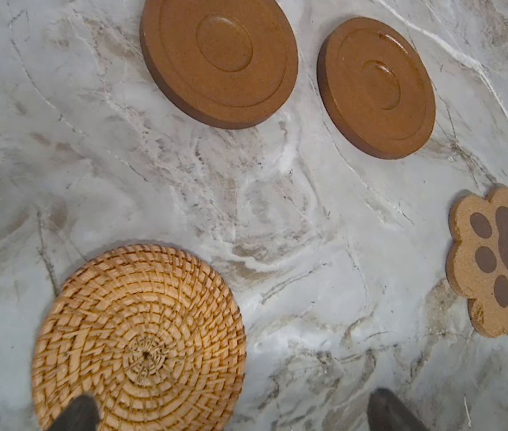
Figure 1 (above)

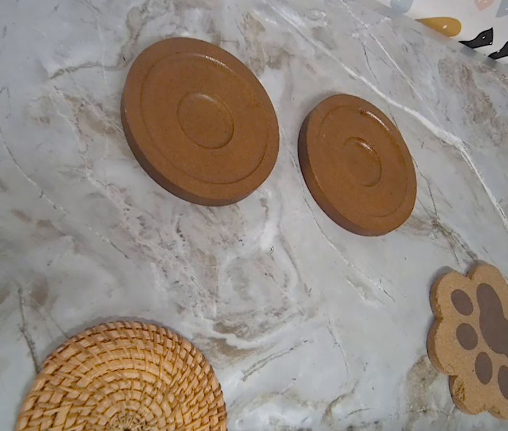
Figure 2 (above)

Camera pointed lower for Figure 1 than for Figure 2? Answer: yes
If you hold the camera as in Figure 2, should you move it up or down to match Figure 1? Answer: down
